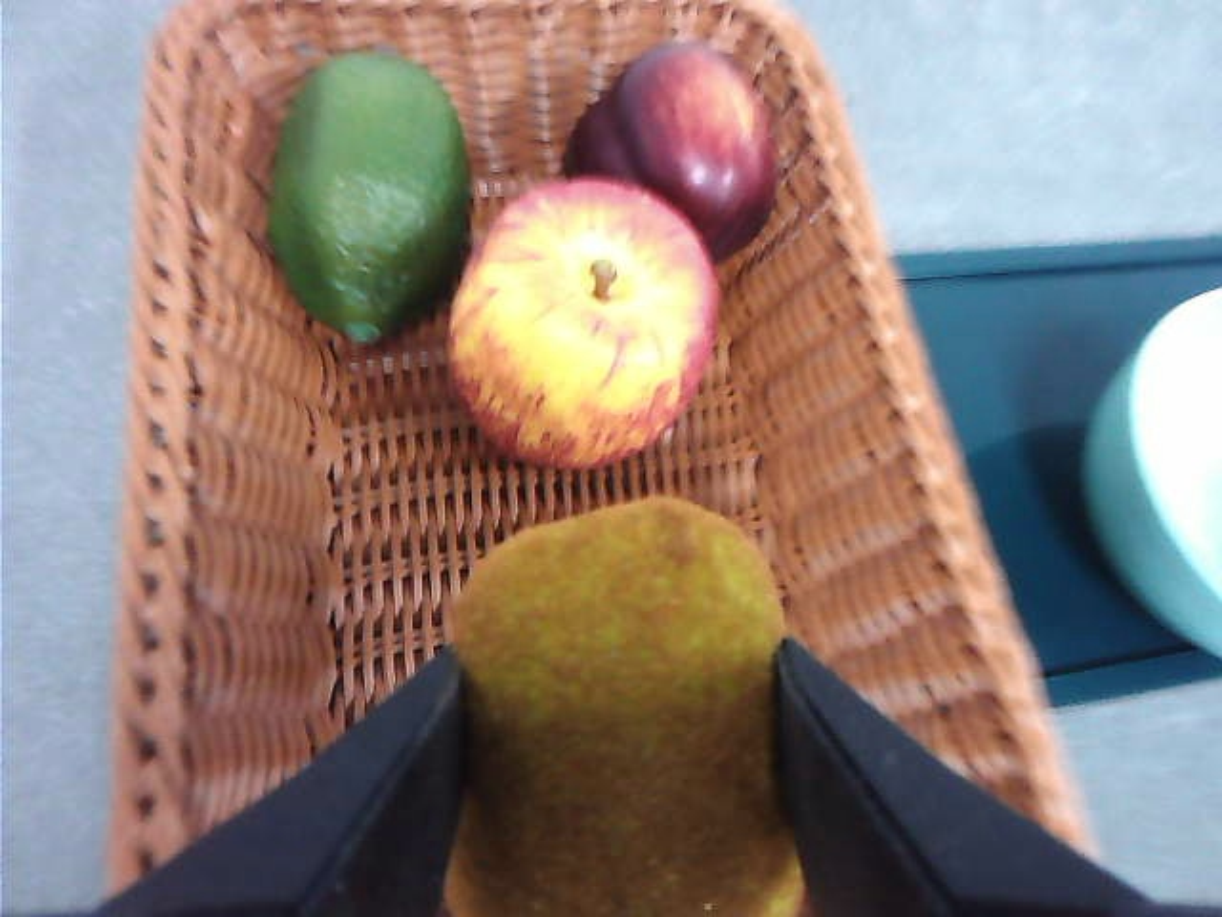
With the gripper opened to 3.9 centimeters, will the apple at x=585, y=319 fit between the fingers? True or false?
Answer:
False.
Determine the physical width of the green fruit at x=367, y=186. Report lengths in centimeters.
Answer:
5.3
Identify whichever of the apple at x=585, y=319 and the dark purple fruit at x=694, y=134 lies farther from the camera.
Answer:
dark purple fruit
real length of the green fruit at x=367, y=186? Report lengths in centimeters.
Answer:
8.1
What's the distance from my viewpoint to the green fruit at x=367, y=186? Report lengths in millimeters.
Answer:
229
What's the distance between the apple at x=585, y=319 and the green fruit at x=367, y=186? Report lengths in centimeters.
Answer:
7.4
